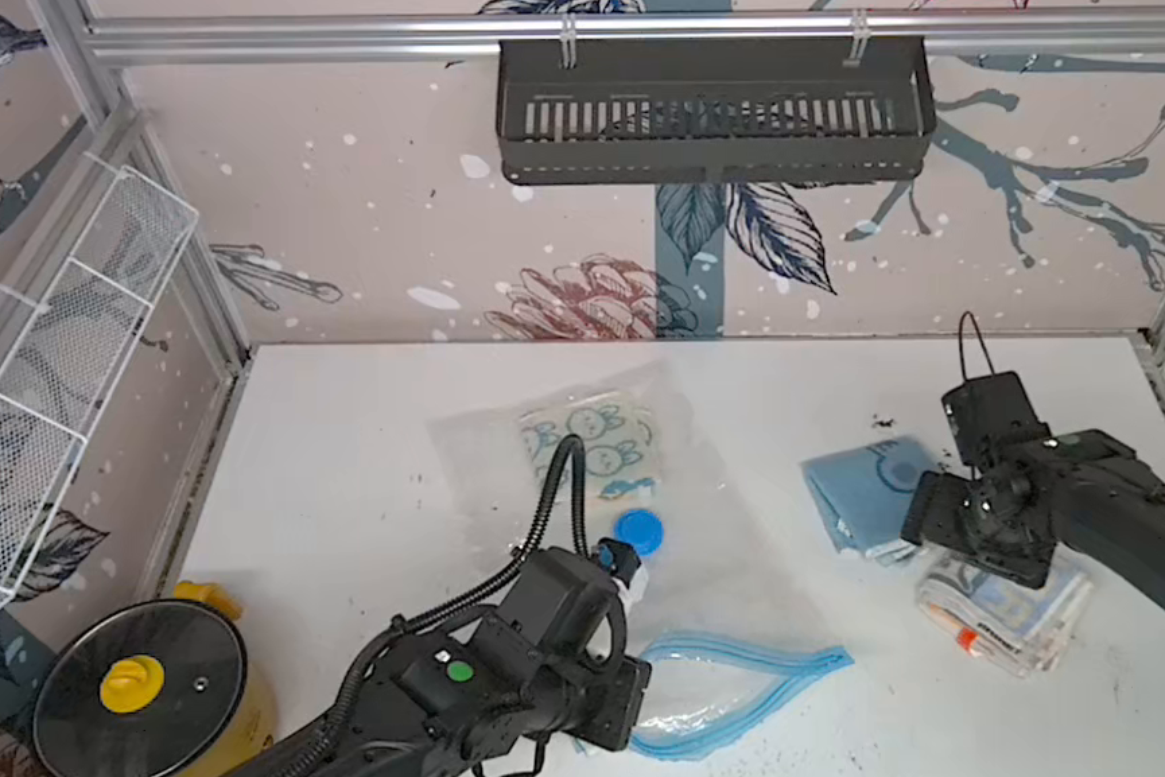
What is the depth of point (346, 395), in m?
1.205
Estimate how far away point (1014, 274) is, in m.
1.206
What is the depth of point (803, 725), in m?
0.918
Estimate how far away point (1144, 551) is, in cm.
59.2
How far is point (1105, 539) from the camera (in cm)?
62.7
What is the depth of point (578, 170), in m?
0.923
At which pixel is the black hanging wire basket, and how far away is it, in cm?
(570, 111), 95.4 cm
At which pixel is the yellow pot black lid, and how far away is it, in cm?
(139, 690), 79.0 cm
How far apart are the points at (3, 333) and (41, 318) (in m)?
0.032
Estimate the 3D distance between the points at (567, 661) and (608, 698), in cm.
8.9
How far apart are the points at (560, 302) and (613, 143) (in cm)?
23.7
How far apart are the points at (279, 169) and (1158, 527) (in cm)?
93.8
